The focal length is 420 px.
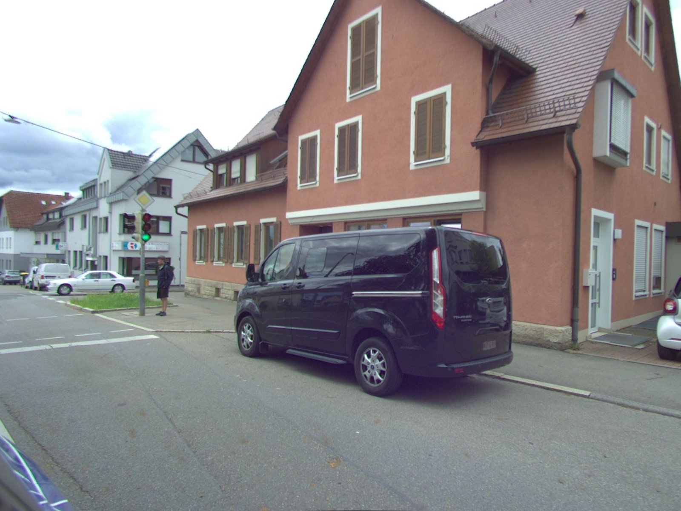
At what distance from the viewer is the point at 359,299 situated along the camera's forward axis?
512 cm

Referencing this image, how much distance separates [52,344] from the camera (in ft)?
26.7

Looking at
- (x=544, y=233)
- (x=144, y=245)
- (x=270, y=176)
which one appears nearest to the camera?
(x=544, y=233)

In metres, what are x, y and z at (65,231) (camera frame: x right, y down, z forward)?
(-28.77, -2.49, 46.08)

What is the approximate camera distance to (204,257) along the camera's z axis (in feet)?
66.1

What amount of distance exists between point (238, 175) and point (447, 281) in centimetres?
1487

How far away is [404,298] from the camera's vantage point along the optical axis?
4688mm

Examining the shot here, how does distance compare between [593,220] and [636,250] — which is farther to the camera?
[636,250]

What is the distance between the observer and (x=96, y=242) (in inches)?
1497

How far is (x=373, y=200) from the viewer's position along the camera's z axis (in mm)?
11094

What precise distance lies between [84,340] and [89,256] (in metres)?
33.5

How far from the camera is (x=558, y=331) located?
296 inches

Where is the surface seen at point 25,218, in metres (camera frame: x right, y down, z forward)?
(-46.94, -5.44, 65.93)

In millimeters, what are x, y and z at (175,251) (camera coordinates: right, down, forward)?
(-12363, -278, 32594)

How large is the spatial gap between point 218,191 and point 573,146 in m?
14.7

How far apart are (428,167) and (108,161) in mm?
31695

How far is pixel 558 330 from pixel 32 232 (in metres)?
68.6

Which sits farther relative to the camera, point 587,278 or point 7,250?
point 7,250

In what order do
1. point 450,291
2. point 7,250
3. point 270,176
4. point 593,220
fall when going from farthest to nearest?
point 7,250 > point 270,176 > point 593,220 > point 450,291

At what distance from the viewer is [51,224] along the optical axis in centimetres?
5465

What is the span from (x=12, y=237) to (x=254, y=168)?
6489 centimetres

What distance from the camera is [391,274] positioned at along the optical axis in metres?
4.82

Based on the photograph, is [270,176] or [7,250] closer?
[270,176]
